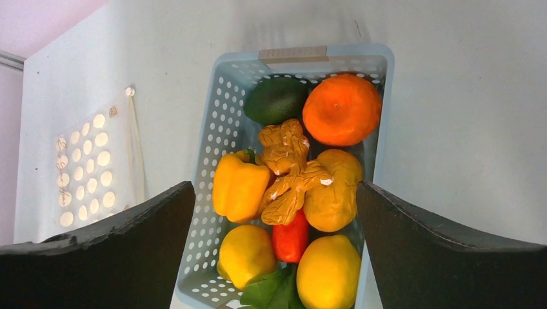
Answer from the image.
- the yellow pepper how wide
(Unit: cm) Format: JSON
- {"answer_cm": 6.1}
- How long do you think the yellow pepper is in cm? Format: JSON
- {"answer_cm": 8.8}
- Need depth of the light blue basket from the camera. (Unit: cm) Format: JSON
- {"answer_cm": 29.7}
